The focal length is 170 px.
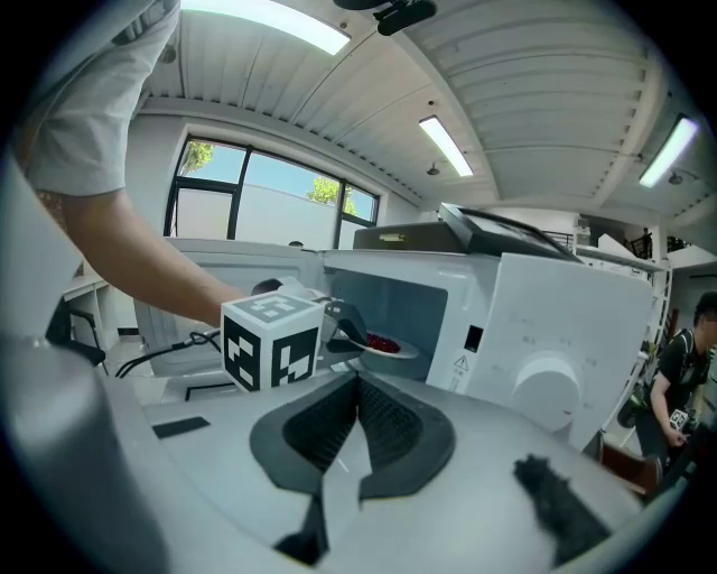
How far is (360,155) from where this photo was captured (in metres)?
2.318

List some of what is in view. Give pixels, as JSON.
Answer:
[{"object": "plate", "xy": [396, 350]}, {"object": "round knob", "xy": [549, 388]}]

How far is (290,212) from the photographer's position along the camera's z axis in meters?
2.320

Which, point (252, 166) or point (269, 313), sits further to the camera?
point (252, 166)

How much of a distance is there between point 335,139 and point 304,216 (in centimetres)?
125.8

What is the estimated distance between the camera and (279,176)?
6.852 ft

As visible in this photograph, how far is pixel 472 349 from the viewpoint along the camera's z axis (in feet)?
0.402

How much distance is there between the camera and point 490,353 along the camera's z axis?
8.7 centimetres

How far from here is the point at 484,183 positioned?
7.516ft

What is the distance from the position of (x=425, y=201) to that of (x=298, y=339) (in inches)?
160.31

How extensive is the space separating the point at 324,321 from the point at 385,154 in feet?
9.700

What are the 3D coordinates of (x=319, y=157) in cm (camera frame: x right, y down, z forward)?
(-55.9, -188.0, 207.6)

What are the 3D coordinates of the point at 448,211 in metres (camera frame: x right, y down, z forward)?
(0.097, -0.081, 0.160)

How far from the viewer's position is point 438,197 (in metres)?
3.136

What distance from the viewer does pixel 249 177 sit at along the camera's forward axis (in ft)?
6.078

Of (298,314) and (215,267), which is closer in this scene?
(298,314)

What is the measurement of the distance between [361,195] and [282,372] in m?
3.360
